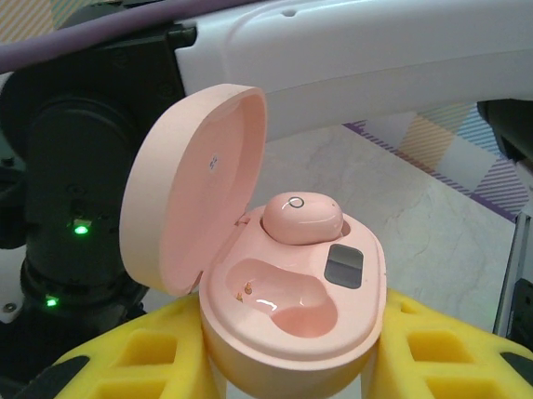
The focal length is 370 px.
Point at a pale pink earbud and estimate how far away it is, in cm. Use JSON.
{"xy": [298, 218], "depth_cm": 9.0}
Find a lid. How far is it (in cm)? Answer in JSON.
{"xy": [196, 166], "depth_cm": 7.0}
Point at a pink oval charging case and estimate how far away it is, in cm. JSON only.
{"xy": [291, 312], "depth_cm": 7.6}
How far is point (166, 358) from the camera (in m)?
0.069
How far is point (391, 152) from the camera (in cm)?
74.3
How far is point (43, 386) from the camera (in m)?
0.061
